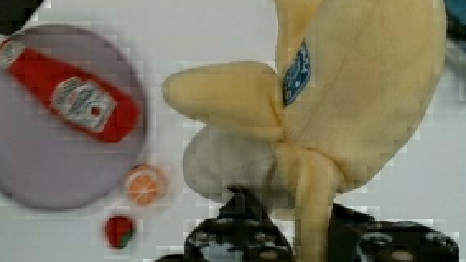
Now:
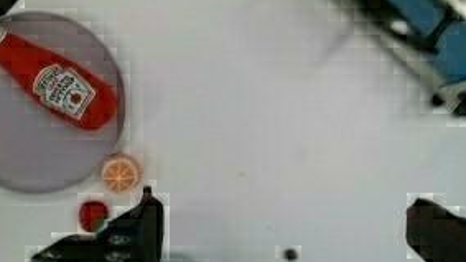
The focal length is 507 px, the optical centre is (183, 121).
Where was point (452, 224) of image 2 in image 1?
on the gripper
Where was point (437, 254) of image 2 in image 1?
on the gripper
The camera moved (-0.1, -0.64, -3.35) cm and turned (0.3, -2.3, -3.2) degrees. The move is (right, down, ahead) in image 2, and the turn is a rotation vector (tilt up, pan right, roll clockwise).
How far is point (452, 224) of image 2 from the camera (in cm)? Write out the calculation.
In image 1: it moves with the camera, so can't triangulate
Depth by eye ≈ 14.4 cm
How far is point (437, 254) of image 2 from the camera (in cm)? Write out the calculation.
In image 1: it moves with the camera, so can't triangulate
Depth by eye ≈ 15.1 cm
